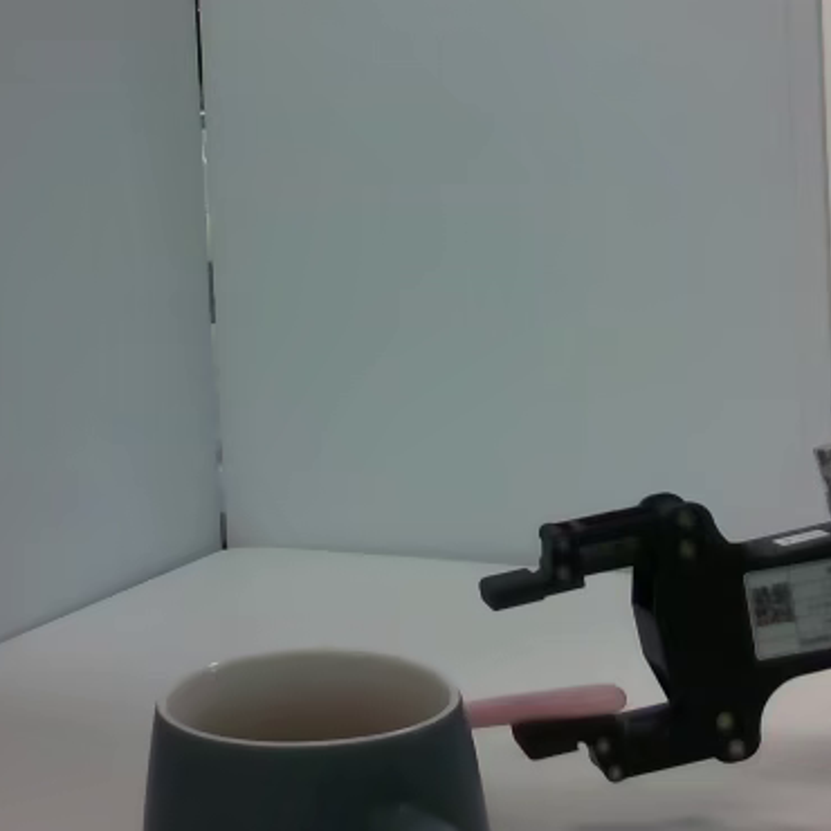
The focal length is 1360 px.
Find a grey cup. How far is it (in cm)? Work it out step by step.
Location: (353, 769)
Endpoints: (151, 741), (470, 741)
Span in pixels = 470 - 151 = 319 px
Actual span ≈ 7.5 cm
Depth = focal length × actual span / span in pixels = 1360 × 7.5 / 319 = 32.0 cm
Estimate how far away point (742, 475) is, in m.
0.79
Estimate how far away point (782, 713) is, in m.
0.57
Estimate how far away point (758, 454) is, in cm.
78.7
